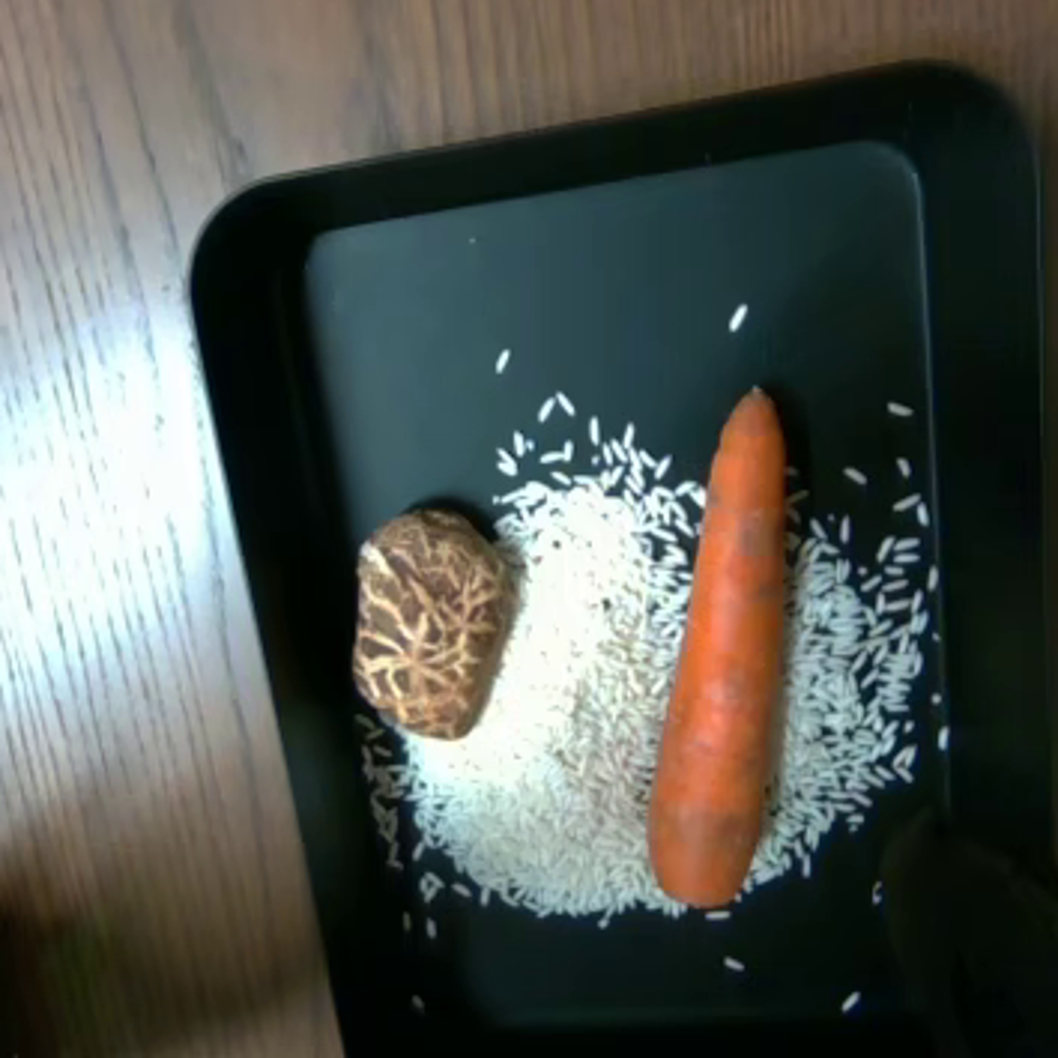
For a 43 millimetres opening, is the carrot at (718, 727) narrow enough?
yep
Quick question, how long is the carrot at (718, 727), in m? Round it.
around 0.13 metres
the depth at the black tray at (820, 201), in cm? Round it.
around 24 centimetres
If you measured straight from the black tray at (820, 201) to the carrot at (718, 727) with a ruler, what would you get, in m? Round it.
around 0.13 metres
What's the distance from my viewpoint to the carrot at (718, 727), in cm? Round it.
around 25 centimetres
